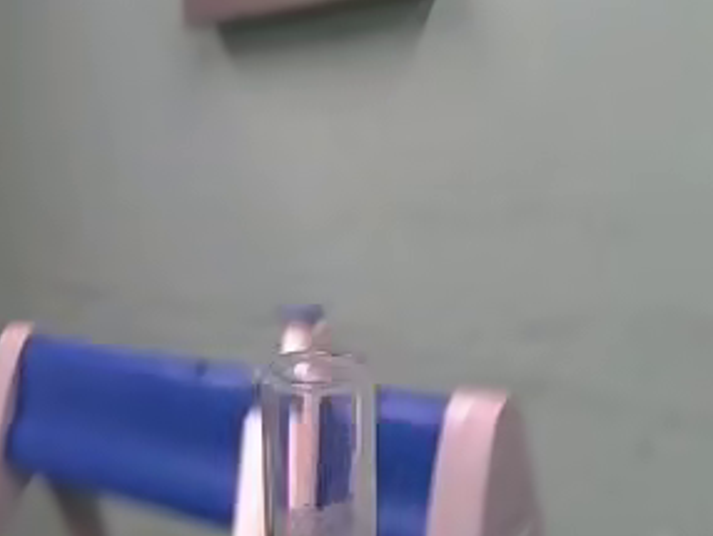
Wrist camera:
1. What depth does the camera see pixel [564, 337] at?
The camera is 78cm from pixel [564, 337].
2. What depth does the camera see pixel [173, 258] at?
The camera is 104cm from pixel [173, 258].
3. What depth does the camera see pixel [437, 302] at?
The camera is 85cm from pixel [437, 302].
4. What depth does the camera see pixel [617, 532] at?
The camera is 78cm from pixel [617, 532].
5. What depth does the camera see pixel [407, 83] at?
The camera is 84cm from pixel [407, 83].
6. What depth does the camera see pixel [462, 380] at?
The camera is 84cm from pixel [462, 380].
